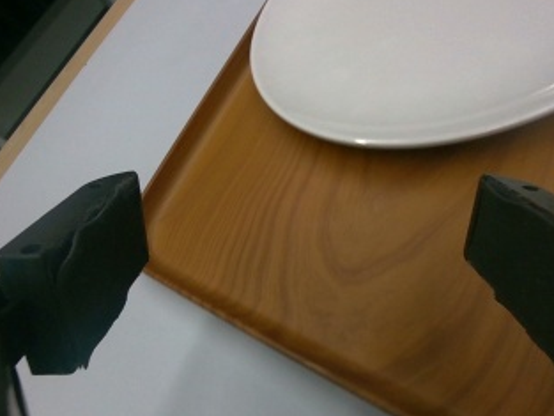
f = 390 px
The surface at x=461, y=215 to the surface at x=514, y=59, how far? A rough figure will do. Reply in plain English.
Taking depth into account, the surface at x=461, y=215 and the surface at x=514, y=59 are 8 centimetres apart.
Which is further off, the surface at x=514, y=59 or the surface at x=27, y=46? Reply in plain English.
Of the surface at x=514, y=59 and the surface at x=27, y=46, the more distant from the viewpoint is the surface at x=27, y=46.
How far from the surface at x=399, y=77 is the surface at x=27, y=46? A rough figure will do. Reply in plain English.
The actual distance between the surface at x=27, y=46 and the surface at x=399, y=77 is close to 174 centimetres.
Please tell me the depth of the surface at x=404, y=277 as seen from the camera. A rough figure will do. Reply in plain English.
The estimated depth of the surface at x=404, y=277 from the camera is 14 centimetres.
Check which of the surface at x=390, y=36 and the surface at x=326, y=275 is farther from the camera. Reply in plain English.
In this photo, of the surface at x=390, y=36 and the surface at x=326, y=275, the more distant one is the surface at x=390, y=36.
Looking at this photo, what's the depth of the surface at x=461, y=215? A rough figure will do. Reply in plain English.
The surface at x=461, y=215 appears at a camera distance of 15 centimetres.
